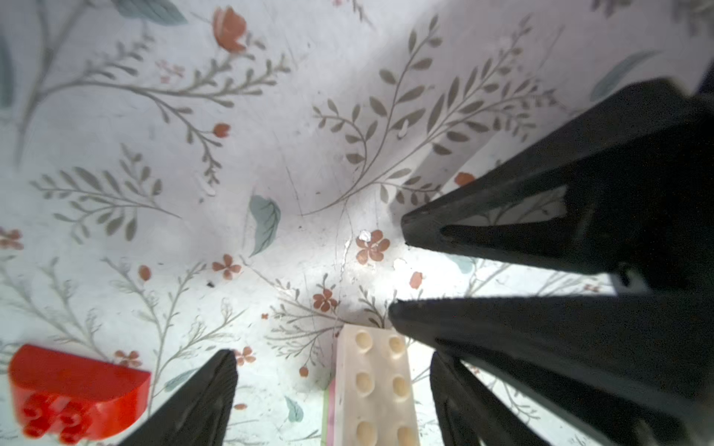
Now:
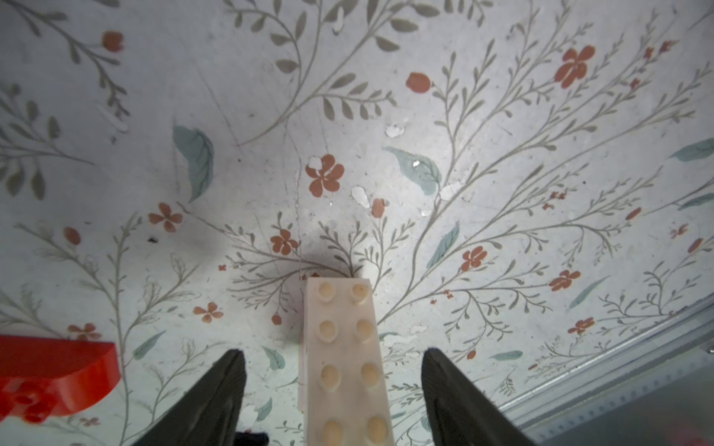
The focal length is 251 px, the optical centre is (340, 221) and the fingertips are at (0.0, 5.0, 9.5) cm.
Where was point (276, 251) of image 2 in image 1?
[316, 307]
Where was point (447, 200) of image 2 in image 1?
[482, 280]
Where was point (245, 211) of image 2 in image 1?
[296, 269]
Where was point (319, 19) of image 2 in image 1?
[387, 127]
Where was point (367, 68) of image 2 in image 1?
[422, 166]
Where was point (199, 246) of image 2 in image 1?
[249, 294]
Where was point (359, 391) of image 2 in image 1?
out of view
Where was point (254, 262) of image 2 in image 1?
[294, 315]
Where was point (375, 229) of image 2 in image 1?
[411, 299]
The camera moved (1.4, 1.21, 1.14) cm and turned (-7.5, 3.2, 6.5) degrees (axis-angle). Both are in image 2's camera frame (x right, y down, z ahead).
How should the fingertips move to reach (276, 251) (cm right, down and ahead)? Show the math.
Match in image 1: (316, 307)
Lens distortion: small
Corrected for the turn = (316, 307) rotated by (7.5, -3.2, -6.5) degrees = (311, 275)
Disparity in x = 311 − 276 = 35 px
Pixels from centre = 311 − 340 = -29 px
Depth = (focal length × move right − pixels from centre × move ahead) / disparity = (251 × 1.4 − (-29) × 1.14) / 35 = (351.4 − (-33.06)) / 35 = 384.46 / 35 = 11.0 cm
Right of the camera = (x − centre x) × depth / focal length = (276 − 340) × 11.0 / 251 = -2.8 cm
Down from the camera = (y − centre y) × depth / focal length = (251 − 221) × 11.0 / 251 = 1.3 cm
From the fingertips = (right, down, depth) − fingertips = (-2.8, 1.3, 11.0) − (0.0, 5.0, 9.5) = (-2.8, -3.7, 1.5) cm
Between the fingers? no
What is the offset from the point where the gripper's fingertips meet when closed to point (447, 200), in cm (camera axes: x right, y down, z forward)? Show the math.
Match in image 1: (482, 280)
Lens distortion: small, but non-square pixels can throw off triangulation
Estimated depth ≈ 11.4 cm
Right of the camera = (x − centre x) × depth / focal length = (447 − 340) × 11.4 / 251 = 4.9 cm
Down from the camera = (y − centre y) × depth / focal length = (200 − 221) × 11.4 / 251 = -1.0 cm
From the fingertips = (right, down, depth) − fingertips = (4.9, -1.0, 11.4) − (0.0, 5.0, 9.5) = (4.9, -6.0, 1.9) cm
Between the fingers? no
